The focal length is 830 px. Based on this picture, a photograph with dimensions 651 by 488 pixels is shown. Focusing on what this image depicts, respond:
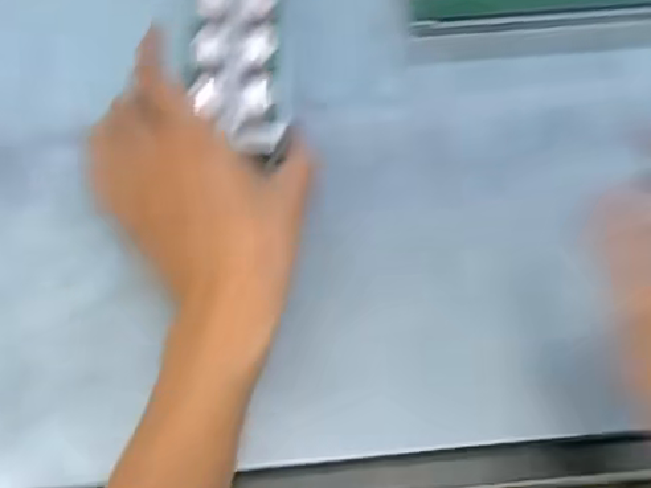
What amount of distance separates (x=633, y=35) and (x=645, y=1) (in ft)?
0.067

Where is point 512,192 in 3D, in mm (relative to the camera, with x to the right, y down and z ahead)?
(104, -30, 477)

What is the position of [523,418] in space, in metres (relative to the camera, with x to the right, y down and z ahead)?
(0.099, 0.087, 0.436)

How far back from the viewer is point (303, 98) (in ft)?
1.568

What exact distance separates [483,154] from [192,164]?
173 mm

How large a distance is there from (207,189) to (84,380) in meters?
0.118

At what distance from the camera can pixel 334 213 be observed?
1.497 ft

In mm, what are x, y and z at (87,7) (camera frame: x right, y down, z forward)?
(-150, -149, 505)

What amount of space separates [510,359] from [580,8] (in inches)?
8.63

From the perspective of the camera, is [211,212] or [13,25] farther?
[13,25]

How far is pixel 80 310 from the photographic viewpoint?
1.448 ft

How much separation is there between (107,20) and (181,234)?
18.4cm

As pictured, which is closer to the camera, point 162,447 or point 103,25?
point 162,447

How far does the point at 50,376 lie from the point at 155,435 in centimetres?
8.9

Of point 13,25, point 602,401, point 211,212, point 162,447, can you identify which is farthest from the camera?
point 13,25

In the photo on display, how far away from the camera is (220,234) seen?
391 mm

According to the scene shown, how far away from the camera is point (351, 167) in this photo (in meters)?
0.465

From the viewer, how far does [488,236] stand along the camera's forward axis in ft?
1.527

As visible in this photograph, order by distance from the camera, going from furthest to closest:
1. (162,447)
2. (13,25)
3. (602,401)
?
1. (13,25)
2. (602,401)
3. (162,447)

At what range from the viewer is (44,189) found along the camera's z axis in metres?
0.468

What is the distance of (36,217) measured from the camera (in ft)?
1.513

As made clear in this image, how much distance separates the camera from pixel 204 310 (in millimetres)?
386
